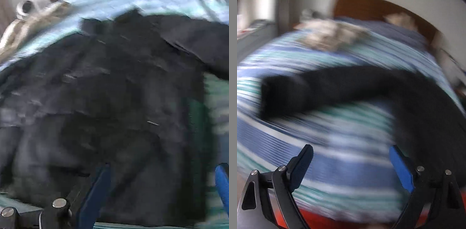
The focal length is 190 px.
Depth estimate for the beige garment at pixel x=25, y=32, please.
A) 55.8 in
B) 19.6 in
C) 94.1 in
D) 33.1 in
D
If I'm looking through this camera, how far away is the large black jacket at pixel x=109, y=97?
A) 23.2 in
B) 10.5 in
C) 4.8 in
B
Can you tell me whether the point at x=99, y=201 or the point at x=75, y=59 is closer to the camera?
A) the point at x=99, y=201
B) the point at x=75, y=59
A
Let me check the distance from the large black jacket at pixel x=109, y=97 to the beige garment at pixel x=25, y=32.
A) 32.7 in
B) 84.9 in
C) 20.3 in
D) 52.7 in
A
Camera-to-point at x=97, y=89 range?
A) 5.5 in
B) 24.4 in
C) 51.6 in
D) 11.5 in
D
the point at x=63, y=5 vs the point at x=60, y=70, which is further away
A) the point at x=63, y=5
B) the point at x=60, y=70
A
